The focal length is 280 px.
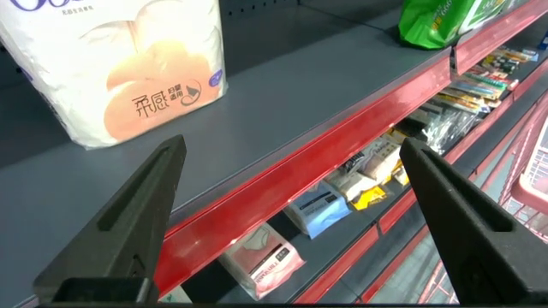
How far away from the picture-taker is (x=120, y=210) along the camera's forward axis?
0.291ft

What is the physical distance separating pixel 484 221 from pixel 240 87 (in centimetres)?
27.6

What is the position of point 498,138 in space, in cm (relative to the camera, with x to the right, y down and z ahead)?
(97.9, -8.7, 120.7)

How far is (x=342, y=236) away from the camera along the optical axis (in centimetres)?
64.7

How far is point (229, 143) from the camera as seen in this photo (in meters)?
0.25

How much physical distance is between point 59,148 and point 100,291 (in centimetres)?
25.5

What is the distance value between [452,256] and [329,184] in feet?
2.00

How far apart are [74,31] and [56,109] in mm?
72

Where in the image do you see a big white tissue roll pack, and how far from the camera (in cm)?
(120, 59), 21.7 cm

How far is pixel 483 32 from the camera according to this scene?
0.42 meters

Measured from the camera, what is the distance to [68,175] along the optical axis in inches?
9.24

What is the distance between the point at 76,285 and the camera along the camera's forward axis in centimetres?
6.4

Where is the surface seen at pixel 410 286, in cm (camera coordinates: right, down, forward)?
(50.3, 46.6, 101.9)

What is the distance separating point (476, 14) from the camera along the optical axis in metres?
0.36

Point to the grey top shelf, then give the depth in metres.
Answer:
[282,120], 0.274 metres

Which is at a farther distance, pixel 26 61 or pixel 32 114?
pixel 32 114

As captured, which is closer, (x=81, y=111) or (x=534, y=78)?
(x=81, y=111)

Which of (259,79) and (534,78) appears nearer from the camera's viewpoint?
(259,79)

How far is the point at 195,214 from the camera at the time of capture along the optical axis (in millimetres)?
204
